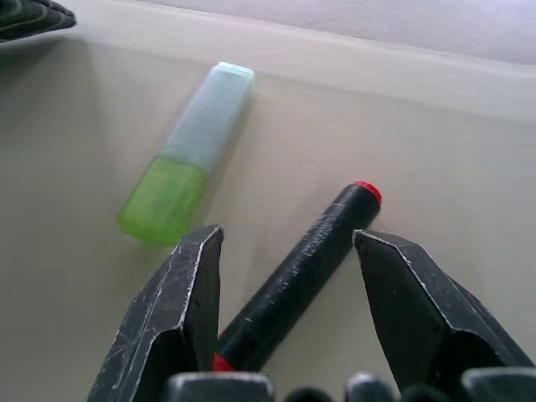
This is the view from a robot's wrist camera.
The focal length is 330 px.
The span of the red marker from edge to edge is 0.7 inches.
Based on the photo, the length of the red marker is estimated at 3.4 inches.
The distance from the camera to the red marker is 4.7 inches.
